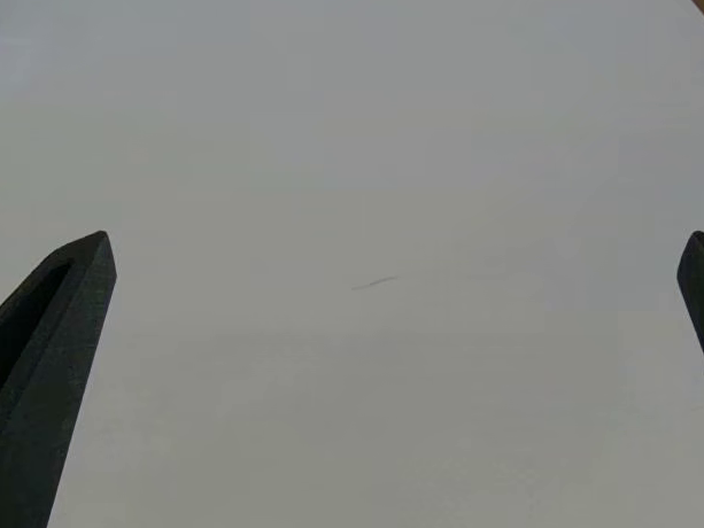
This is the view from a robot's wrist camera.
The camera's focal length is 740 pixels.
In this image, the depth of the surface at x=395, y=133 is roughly 38.5 cm.
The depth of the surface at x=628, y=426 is 27.7 cm.
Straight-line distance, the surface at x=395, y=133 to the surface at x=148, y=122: 12.9 cm.
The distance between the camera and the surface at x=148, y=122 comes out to 38.8 cm.
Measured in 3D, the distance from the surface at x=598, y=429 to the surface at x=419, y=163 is 15.7 cm.
